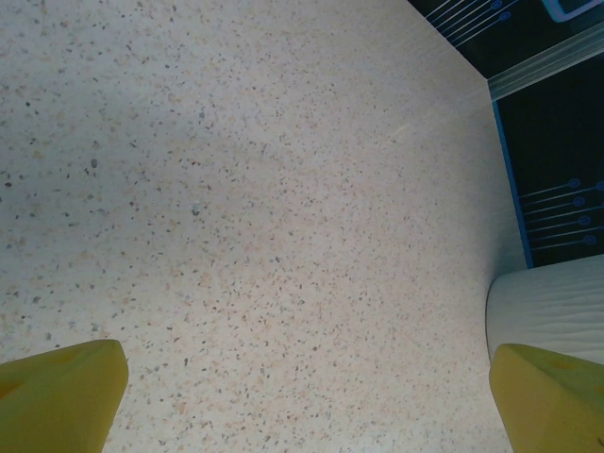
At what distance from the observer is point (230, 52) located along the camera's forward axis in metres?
0.295

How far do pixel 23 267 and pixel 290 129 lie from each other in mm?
218

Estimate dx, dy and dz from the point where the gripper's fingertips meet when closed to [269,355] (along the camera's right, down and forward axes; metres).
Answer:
(-0.024, 0.055, 0.159)

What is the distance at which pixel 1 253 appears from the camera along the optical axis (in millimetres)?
168

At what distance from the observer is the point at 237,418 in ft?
0.739

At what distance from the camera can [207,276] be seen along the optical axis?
0.771 feet

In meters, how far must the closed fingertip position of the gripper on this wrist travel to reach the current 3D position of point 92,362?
0.049

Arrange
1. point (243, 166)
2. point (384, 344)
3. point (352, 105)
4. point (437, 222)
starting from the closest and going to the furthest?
point (243, 166) < point (384, 344) < point (352, 105) < point (437, 222)

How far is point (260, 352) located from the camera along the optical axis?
24.7cm

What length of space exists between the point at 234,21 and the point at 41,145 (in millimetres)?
192

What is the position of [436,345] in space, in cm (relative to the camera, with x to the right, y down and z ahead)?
(14.6, 13.0, 39.6)

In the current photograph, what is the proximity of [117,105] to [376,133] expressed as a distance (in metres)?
0.278

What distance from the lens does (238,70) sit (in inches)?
11.65

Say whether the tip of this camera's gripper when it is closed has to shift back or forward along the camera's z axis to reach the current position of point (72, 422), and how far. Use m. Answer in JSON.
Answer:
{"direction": "back", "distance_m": 0.019}

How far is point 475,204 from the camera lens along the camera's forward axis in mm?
563

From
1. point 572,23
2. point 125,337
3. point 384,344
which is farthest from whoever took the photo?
point 572,23

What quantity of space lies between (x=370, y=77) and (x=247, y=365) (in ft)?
1.164

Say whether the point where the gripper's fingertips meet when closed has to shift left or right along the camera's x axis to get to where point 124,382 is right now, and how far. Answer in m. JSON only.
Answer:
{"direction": "left", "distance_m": 0.048}

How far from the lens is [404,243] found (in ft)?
1.319

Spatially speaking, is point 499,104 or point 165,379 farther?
point 499,104

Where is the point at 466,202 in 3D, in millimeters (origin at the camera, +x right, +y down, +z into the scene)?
(244, -35, 543)

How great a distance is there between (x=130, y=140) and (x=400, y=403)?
30.9cm

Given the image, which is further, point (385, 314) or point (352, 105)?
point (352, 105)

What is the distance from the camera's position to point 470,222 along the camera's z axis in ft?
1.759

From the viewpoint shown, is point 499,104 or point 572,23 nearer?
point 572,23

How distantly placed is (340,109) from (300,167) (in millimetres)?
102

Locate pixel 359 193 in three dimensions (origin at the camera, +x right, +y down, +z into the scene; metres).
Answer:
(0.057, -0.032, 0.367)
